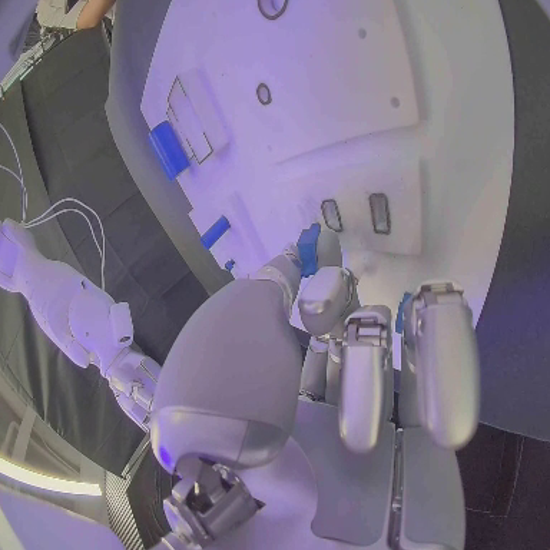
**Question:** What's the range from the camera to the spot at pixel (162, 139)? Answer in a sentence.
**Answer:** That's 20.4 cm.

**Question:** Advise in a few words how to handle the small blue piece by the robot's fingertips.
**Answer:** Pinch it gently between fingertips

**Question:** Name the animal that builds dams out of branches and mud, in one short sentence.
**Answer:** Beavers build dams out of branches and mud.

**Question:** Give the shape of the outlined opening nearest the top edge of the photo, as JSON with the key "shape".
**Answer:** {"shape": "round"}

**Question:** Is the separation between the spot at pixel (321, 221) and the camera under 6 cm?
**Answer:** No

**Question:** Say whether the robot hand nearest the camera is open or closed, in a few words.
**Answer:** Partly open, fingers curled

